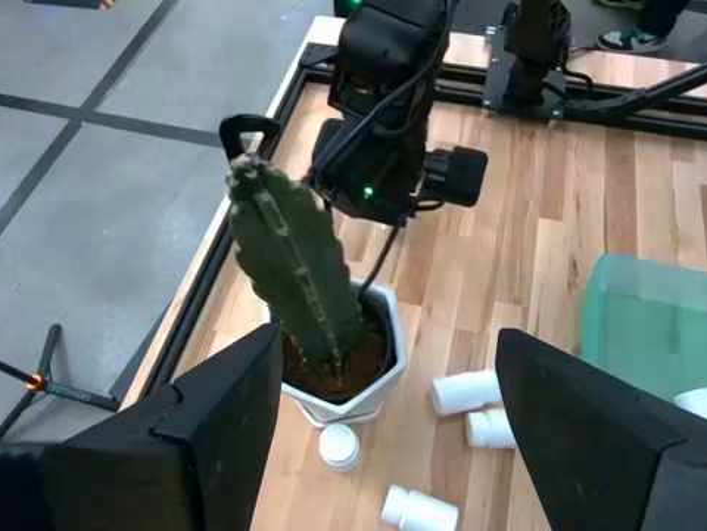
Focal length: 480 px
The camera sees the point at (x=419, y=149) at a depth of 17.9 in.
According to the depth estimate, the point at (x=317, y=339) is 15.3 in from the camera.
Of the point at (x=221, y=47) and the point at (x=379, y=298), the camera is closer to the point at (x=379, y=298).
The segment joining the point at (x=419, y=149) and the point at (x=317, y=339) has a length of 8.0 in.
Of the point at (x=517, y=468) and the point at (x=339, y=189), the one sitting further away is the point at (x=517, y=468).
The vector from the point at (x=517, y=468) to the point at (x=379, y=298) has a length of 9.6 in.
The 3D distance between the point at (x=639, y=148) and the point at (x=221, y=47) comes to 80.1 in.
